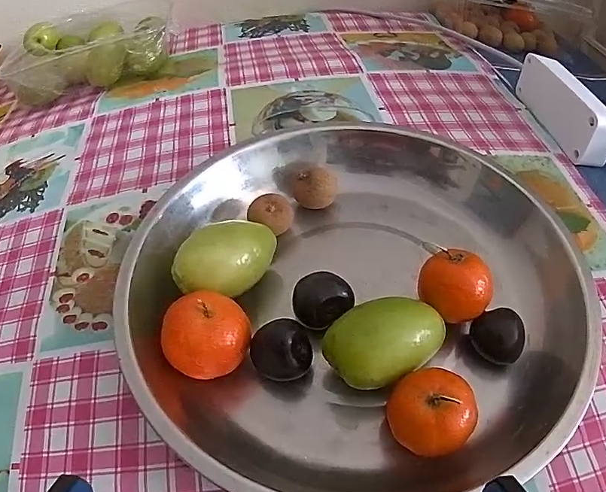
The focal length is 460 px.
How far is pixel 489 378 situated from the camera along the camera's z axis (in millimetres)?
201

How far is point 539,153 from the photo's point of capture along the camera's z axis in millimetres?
328

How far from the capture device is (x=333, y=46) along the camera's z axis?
45.9 centimetres

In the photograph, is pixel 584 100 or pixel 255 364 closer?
pixel 255 364

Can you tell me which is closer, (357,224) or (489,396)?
(489,396)

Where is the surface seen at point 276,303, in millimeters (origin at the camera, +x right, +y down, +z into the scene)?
(-14, 30, 236)

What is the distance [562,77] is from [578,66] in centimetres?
19.6

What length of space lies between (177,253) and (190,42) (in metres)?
0.37

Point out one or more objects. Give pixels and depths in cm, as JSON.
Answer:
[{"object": "dish", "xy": [550, 252], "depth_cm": 22.5}]

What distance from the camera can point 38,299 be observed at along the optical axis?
0.813ft

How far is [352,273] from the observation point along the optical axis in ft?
0.81

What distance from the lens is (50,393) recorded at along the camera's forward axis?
20.4 cm

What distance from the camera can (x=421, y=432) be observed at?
0.534 ft

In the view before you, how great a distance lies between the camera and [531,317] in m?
0.22

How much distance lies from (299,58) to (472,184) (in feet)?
0.78

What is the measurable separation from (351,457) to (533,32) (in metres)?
0.54

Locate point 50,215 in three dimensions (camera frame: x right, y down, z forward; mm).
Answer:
(-179, -30, 297)
